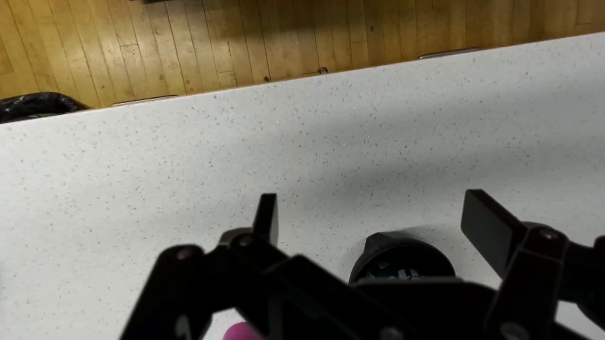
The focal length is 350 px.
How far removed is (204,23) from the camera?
3.804ft

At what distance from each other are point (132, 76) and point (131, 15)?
0.638ft

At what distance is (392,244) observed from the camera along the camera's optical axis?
1.259 ft

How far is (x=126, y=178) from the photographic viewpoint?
0.379 meters

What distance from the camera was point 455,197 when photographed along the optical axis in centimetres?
42.6

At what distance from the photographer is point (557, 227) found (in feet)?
1.487

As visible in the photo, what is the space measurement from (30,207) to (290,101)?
1.006 feet

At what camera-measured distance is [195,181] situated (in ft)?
1.274

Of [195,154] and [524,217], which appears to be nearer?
[195,154]

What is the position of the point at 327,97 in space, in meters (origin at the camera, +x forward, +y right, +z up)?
(0.381, 0.025, 0.081)

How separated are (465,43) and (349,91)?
1064 mm

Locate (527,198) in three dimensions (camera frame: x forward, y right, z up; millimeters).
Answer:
(436, 279, -36)

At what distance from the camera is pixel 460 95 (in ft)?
1.287

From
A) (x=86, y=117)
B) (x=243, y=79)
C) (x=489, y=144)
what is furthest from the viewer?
(x=243, y=79)

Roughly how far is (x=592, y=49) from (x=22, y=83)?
1507 mm

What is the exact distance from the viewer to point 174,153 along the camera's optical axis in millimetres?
378

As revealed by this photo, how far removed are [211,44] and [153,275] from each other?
1204 millimetres

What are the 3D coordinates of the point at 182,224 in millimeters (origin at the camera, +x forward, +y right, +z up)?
(400, -141, -63)

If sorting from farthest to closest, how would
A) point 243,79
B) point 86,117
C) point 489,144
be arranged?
point 243,79 > point 489,144 > point 86,117

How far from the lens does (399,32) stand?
1208mm

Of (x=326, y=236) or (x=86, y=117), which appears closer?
(x=86, y=117)

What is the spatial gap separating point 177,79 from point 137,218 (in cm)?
92.4
